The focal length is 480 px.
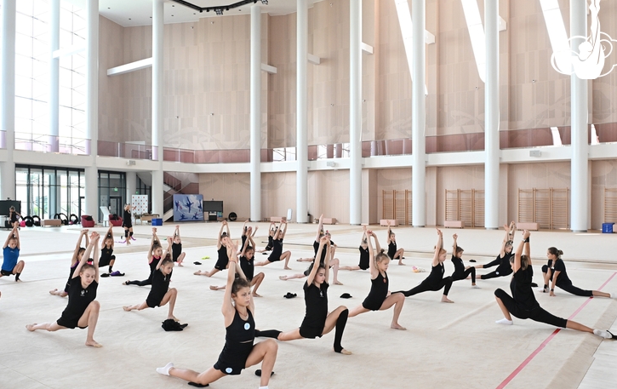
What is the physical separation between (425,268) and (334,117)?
25519 millimetres

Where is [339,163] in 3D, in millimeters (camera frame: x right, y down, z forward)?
(2273, -2212, 34702)

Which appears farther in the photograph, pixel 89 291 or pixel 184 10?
pixel 184 10

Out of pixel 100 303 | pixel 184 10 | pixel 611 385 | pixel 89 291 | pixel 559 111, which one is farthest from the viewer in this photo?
pixel 184 10

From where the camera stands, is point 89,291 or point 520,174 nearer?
point 89,291

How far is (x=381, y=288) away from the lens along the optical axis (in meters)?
6.54

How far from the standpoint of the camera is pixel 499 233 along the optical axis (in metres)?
25.6

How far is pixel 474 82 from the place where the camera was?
105 ft

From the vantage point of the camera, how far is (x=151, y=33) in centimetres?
4114

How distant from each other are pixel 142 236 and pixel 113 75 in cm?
2248

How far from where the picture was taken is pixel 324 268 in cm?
550

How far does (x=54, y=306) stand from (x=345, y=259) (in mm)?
8820

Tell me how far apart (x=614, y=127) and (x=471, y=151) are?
7.61 meters

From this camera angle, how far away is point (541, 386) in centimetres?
461

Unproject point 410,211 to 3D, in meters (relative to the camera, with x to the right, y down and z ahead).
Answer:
(7.13, 1.19, 33.60)

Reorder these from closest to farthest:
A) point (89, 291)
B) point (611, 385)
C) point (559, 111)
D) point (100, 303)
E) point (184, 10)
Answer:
point (611, 385) < point (89, 291) < point (100, 303) < point (559, 111) < point (184, 10)

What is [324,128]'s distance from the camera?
123 feet

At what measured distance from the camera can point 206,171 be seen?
127 ft

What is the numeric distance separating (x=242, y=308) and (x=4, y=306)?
5676 millimetres

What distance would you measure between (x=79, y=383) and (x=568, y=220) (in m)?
30.0

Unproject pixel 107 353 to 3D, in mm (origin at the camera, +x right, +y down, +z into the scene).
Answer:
(-2337, 1852, 5506)

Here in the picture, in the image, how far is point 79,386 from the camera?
4.49 meters

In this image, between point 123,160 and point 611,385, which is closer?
point 611,385
